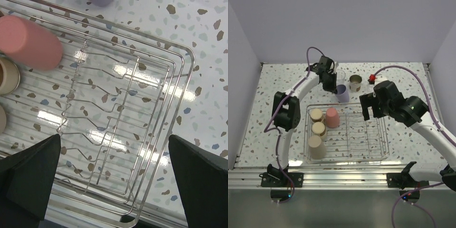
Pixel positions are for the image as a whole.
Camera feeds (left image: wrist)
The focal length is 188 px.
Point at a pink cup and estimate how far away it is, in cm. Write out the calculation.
Position in the image: (27, 40)
Edges: (17, 61), (37, 23)
Size in pixels = √((37 - 17)² + (61 - 23)²) = 43 px
True size ≈ 6.5 cm
Depth = focal length × true size / size in pixels = 188 × 6.5 / 43 = 28.4 cm
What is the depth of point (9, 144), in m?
0.415
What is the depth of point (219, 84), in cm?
38.6
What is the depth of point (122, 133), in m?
0.404
